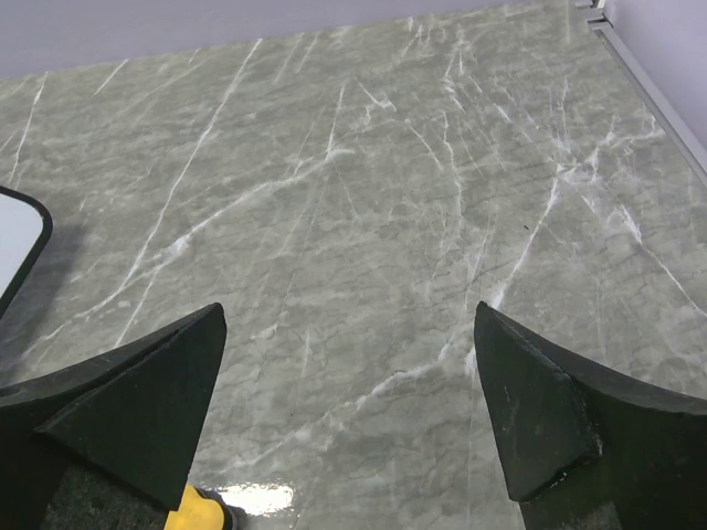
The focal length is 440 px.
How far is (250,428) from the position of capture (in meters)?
0.235

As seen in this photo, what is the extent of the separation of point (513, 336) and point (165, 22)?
492 millimetres

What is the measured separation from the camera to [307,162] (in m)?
0.347

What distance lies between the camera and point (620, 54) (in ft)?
1.266

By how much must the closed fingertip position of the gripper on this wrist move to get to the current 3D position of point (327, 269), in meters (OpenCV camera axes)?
(-0.018, -0.014, 0.138)

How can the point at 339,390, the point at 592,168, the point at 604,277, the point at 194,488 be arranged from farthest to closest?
1. the point at 592,168
2. the point at 604,277
3. the point at 339,390
4. the point at 194,488

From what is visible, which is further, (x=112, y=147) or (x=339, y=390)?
(x=112, y=147)

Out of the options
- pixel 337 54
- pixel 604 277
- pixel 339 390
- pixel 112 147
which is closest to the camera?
pixel 339 390

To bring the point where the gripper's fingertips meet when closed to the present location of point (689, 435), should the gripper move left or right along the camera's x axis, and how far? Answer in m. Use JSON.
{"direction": "right", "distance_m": 0.044}

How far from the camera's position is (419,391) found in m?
0.236

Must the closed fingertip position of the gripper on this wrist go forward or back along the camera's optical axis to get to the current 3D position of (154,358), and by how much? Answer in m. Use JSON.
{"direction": "back", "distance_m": 0.049}

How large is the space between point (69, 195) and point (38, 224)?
62 millimetres

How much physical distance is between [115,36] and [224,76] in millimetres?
137

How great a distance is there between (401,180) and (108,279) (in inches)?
8.70

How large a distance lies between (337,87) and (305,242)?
17.6 cm

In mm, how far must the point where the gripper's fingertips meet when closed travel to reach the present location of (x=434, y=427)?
110

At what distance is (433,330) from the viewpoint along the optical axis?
25.5cm

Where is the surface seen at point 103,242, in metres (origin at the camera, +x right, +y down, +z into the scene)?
(-0.194, -0.015, 0.323)

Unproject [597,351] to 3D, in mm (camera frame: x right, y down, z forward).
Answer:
(130, 49, 238)

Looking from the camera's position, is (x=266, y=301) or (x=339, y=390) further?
(x=266, y=301)

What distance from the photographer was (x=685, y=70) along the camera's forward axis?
0.364 meters

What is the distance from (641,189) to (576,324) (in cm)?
12.1

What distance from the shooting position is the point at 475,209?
0.302 m

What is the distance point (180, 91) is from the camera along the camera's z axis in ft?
1.391

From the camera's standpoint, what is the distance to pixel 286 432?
0.232 metres

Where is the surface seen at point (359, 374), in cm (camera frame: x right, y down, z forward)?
(-0.2, 6.3, 24.5)

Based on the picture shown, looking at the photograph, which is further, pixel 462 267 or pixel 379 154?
pixel 379 154
